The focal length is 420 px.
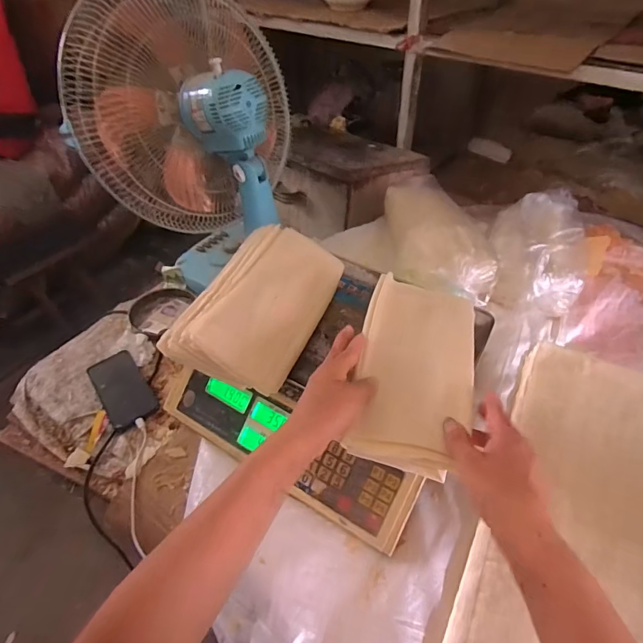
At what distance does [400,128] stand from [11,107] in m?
1.376

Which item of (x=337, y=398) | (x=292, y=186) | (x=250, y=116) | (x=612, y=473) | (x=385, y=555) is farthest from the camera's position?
(x=292, y=186)

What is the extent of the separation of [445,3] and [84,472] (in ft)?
4.508

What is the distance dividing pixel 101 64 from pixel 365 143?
2.044 feet

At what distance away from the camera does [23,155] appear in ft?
4.844

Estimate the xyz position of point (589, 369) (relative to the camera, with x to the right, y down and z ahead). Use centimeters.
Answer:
(38.3, 6.8, 60.0)

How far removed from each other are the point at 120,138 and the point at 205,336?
447mm

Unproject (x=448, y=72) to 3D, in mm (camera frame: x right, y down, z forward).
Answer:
(367, -723, 1216)

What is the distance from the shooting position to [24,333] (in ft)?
4.795

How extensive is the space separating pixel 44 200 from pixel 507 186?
4.734ft

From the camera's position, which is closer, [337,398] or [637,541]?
[337,398]

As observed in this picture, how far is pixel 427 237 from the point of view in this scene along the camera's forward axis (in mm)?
666

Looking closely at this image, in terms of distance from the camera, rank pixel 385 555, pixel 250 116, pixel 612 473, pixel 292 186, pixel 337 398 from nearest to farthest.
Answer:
pixel 337 398 < pixel 385 555 < pixel 612 473 < pixel 250 116 < pixel 292 186

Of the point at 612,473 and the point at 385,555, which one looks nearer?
the point at 385,555

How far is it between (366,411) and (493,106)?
1142mm

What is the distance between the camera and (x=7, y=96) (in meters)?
1.448

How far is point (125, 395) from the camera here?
26.74 inches

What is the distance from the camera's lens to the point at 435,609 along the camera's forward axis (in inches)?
16.31

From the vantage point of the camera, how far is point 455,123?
1286mm

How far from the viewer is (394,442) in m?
0.382

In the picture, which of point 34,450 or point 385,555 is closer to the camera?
point 385,555

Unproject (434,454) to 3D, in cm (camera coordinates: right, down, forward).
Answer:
(10.0, 11.8, 37.3)

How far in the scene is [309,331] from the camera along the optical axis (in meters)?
0.519
